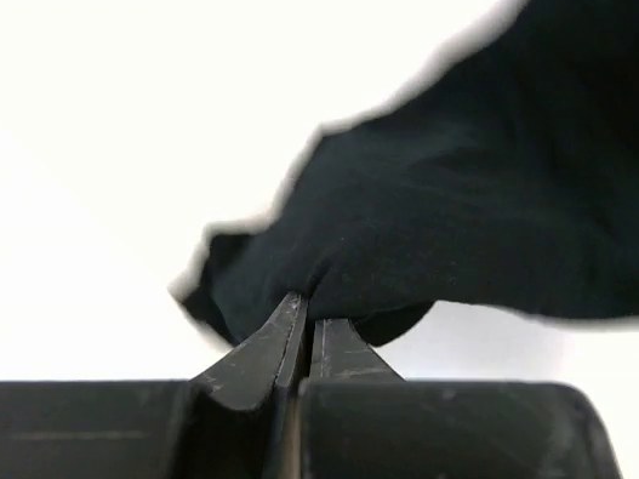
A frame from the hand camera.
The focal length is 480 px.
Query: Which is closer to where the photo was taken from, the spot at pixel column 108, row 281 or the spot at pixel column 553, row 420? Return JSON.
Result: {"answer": "spot at pixel column 553, row 420"}
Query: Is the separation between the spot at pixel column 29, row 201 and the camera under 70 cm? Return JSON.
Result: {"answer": true}
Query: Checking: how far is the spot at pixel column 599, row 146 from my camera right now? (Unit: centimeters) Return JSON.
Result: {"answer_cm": 24}
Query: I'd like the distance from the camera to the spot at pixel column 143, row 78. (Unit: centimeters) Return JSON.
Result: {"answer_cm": 44}
